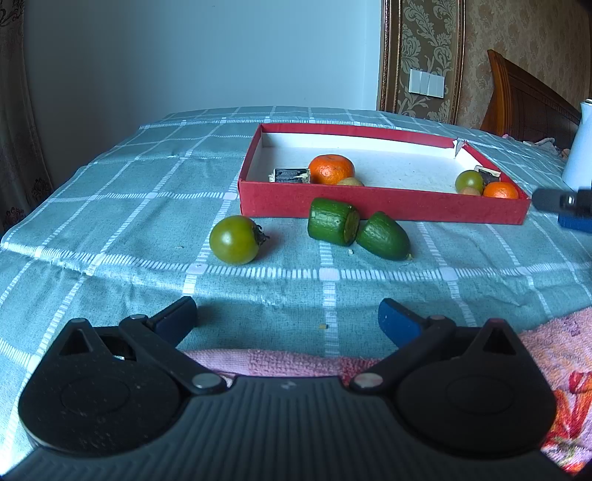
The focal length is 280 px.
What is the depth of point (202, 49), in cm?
68.1
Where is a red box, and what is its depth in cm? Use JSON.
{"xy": [407, 172], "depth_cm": 31.8}
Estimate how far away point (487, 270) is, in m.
0.18
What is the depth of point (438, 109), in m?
0.88
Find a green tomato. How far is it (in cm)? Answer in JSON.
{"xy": [235, 239], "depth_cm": 17.1}
